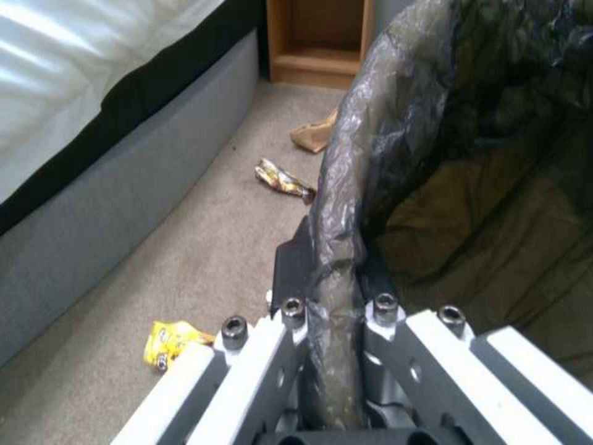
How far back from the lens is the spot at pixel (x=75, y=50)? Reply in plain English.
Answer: Around 0.431 m.
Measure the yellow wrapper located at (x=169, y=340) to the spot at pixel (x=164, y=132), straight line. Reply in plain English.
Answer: Around 0.361 m, point to point.
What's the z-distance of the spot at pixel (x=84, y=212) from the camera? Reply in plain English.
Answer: It's about 0.556 m away.
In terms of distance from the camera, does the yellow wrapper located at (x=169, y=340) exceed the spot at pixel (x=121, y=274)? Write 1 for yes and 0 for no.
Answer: 0
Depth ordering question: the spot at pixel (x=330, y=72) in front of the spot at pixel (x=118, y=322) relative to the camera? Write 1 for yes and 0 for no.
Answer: 0
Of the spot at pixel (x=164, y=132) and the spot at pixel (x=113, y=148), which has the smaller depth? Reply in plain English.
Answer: Pretty sure it's the spot at pixel (x=113, y=148).
